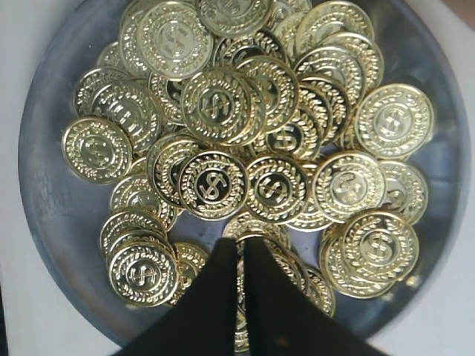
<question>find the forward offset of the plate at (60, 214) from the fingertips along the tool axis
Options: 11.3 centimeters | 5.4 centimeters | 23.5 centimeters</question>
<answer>5.4 centimeters</answer>
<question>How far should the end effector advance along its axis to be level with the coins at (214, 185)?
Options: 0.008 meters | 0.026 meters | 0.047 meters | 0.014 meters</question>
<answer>0.047 meters</answer>
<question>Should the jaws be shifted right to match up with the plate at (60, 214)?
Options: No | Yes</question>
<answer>No</answer>
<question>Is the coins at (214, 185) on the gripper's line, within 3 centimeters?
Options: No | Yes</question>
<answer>Yes</answer>
